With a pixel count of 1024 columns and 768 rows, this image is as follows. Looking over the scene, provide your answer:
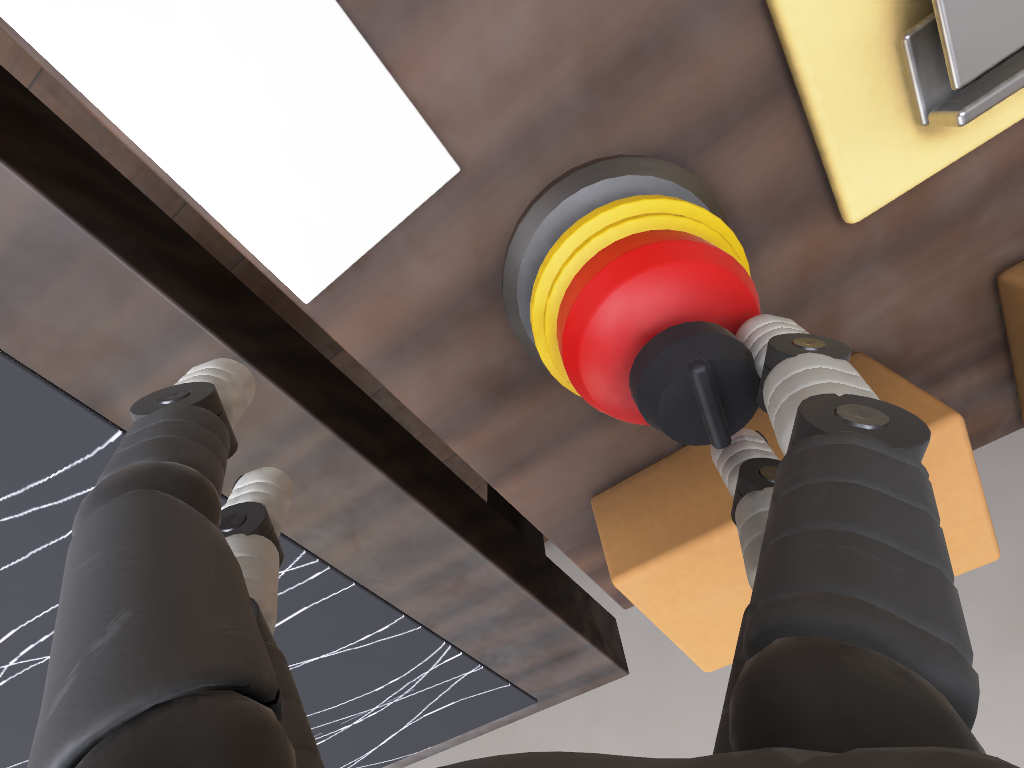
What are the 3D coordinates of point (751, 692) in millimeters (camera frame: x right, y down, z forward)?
(22, 28, 42)

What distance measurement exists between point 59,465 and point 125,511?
0.256 m

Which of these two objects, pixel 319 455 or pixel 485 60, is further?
pixel 319 455

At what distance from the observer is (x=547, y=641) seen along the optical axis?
1.131ft

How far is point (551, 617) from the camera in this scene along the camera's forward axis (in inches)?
12.97

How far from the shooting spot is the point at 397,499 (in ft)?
0.867

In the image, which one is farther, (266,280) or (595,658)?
(266,280)

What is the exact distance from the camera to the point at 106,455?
236mm

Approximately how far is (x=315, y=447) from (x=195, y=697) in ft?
0.704

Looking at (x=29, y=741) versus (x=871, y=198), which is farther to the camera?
(x=29, y=741)

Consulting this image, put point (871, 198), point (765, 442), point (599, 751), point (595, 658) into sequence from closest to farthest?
point (765, 442), point (871, 198), point (595, 658), point (599, 751)

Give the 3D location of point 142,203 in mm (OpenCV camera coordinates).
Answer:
(-177, -86, 216)

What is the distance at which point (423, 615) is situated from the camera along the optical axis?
32.2 centimetres

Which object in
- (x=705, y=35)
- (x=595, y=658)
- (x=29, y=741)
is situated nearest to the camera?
(x=705, y=35)

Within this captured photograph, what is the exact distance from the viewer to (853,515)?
0.054 metres

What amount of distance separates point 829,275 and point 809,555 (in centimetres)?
20.3

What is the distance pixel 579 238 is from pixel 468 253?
6.1cm

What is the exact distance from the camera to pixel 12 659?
1.060 ft

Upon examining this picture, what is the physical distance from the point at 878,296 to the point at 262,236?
276mm

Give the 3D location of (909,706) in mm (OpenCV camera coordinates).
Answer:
(32, 26, 36)

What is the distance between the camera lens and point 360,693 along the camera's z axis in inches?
14.41

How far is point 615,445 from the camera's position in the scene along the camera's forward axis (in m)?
0.251

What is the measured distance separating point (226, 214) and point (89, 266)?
0.067 m
